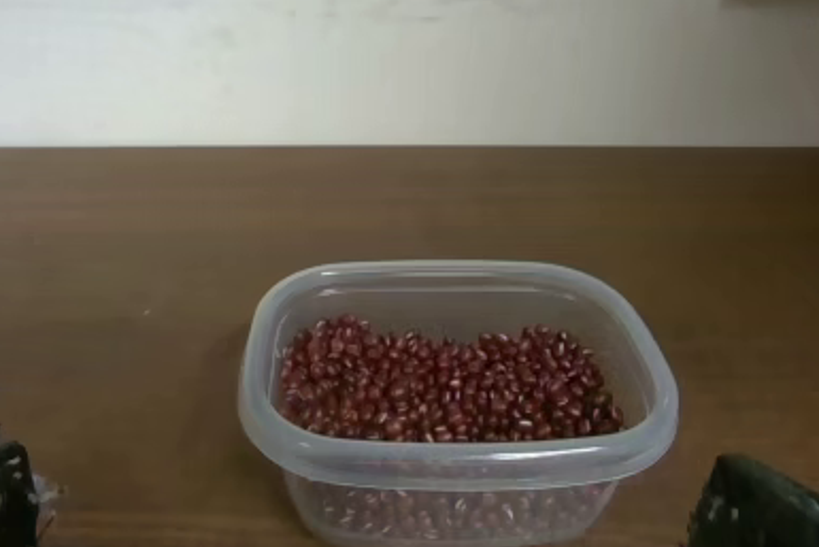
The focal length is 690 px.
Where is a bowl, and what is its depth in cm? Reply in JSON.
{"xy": [496, 494], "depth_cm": 24.9}
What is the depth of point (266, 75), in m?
0.597
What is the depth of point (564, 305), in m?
0.314
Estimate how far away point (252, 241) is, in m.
0.482
